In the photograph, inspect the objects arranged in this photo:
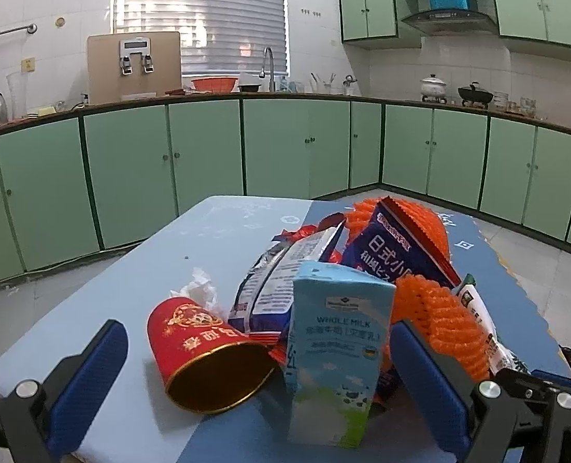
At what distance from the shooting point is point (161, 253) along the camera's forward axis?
434mm

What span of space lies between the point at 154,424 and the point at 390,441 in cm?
16.3

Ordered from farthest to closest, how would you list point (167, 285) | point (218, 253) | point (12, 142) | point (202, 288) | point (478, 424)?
point (12, 142) > point (218, 253) > point (167, 285) > point (202, 288) > point (478, 424)

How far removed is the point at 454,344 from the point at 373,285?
54 millimetres

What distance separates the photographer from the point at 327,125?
7.022 feet

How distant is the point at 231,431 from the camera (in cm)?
18.2

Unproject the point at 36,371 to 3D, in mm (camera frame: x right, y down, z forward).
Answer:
(-227, 130, 206)

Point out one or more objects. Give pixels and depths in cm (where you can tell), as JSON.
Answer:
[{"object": "blue table", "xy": [133, 289], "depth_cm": 34.7}, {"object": "upright milk carton", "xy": [336, 352], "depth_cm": 15.7}, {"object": "blue snack bag", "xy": [391, 249], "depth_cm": 21.2}, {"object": "red paper cup", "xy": [205, 352], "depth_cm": 17.7}, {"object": "orange foam net", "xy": [438, 326]}, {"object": "silvery wrapper", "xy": [284, 279]}]

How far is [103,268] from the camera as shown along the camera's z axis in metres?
1.406

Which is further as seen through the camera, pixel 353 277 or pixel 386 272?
pixel 386 272

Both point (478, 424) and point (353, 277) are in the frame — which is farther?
point (353, 277)

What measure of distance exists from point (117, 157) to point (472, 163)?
2.276 meters

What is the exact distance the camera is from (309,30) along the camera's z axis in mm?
2447

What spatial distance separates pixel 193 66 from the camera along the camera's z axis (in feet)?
6.447

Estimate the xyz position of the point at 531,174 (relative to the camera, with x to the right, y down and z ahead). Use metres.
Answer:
(1.672, -0.385, 1.652)

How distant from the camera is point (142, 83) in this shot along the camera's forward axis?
1.505 meters

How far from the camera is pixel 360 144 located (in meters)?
2.422

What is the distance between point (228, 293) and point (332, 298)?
21.5 centimetres
